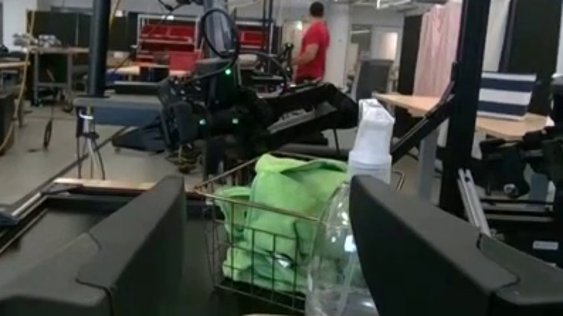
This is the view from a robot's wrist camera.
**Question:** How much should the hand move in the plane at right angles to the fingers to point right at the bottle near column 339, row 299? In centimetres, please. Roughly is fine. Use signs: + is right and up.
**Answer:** +7, -19

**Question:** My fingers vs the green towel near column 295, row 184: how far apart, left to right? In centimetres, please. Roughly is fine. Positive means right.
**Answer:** +6

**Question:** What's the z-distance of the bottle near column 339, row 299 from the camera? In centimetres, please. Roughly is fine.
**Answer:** 34

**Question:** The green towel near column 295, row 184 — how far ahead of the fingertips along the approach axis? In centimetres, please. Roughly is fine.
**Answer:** 36

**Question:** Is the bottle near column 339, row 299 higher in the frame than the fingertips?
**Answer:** no

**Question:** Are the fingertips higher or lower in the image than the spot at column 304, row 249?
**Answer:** higher

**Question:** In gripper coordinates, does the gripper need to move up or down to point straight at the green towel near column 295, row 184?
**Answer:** down

